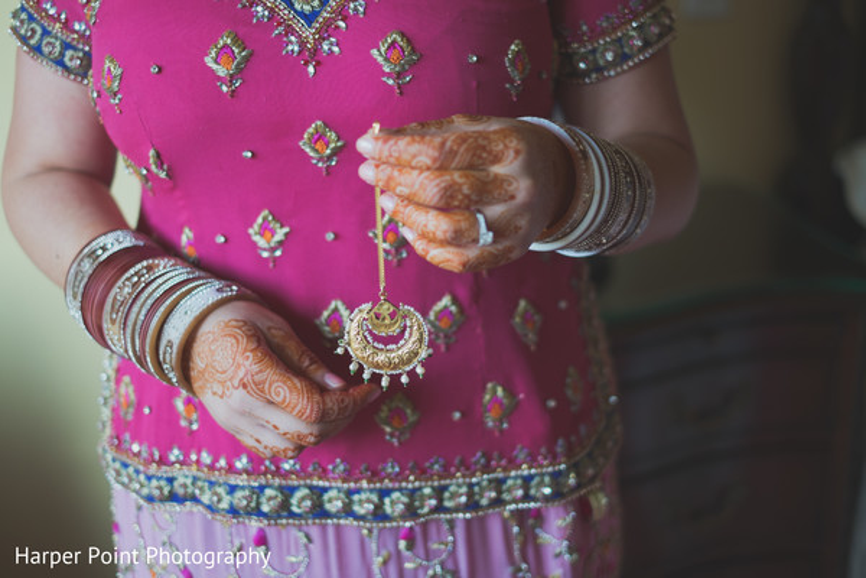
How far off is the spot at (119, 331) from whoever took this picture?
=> 0.786 m.
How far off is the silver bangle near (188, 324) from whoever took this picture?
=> 0.762 m.
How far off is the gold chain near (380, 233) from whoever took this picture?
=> 0.760 m.
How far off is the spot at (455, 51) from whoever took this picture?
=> 0.789 m.
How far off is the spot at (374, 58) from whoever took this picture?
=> 0.779 m.
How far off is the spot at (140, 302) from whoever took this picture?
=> 0.777 m.
